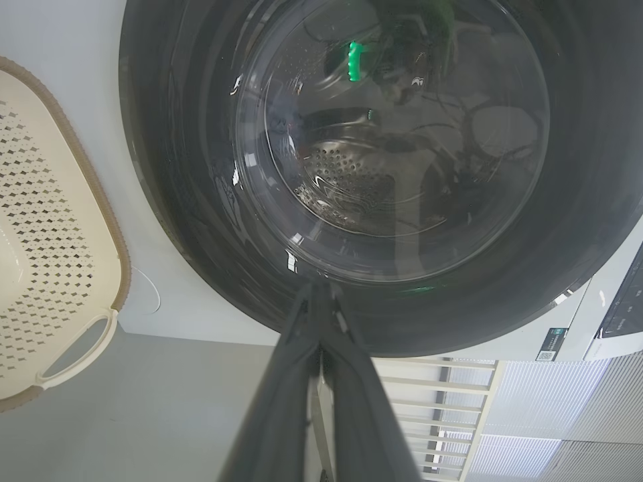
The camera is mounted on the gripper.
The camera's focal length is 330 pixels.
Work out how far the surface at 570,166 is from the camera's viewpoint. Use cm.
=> 26.7 cm
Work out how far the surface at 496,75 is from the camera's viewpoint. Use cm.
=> 27.2 cm
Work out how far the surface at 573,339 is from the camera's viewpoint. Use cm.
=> 39.4 cm
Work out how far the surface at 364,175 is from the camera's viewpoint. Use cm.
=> 34.3 cm
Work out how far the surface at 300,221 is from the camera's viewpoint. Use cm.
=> 38.2 cm
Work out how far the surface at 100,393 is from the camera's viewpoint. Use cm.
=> 52.1 cm
